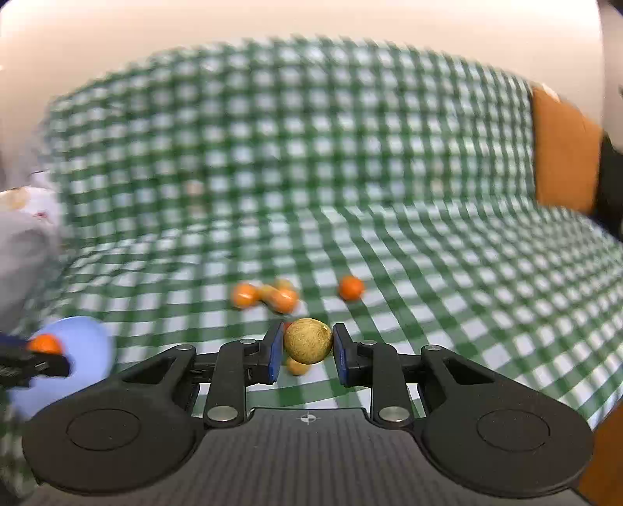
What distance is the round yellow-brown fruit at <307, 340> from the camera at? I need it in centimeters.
12.4 centimetres.
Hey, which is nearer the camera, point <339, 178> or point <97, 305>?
Point <97, 305>.
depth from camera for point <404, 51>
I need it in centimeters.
56.6 centimetres.
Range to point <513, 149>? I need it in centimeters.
68.7 centimetres.
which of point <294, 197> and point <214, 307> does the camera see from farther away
Point <294, 197>.
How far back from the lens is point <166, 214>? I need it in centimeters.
61.0 centimetres.
